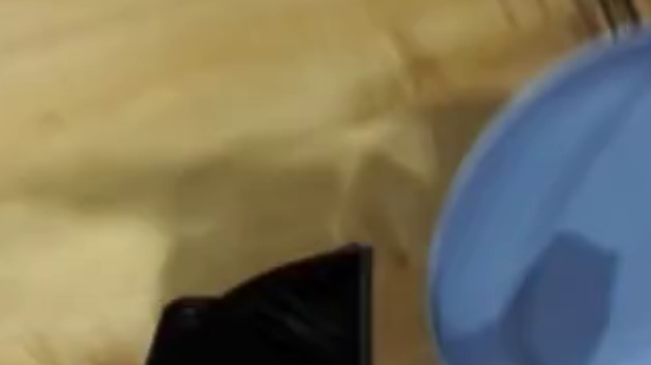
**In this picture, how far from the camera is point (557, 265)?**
29.4 cm

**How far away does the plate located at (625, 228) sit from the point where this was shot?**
29.7 cm

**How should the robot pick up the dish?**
Grip the rim gently and keep it level.

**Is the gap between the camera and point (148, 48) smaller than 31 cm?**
No

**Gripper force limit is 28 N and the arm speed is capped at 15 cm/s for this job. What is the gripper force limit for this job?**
The gripper force limit is 28 N.

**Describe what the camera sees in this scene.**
A round blue dish sits at the right, partly cut off by the edge of the photo, on a tan, wood-coloured surface with soft shadows. A dark black shape, probably part of the gripper, rises from the bottom edge. The picture is rather blurry.

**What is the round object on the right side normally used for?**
It looks like a plate or shallow dish, which is normally used for holding or serving food.

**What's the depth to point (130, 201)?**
41.9 cm

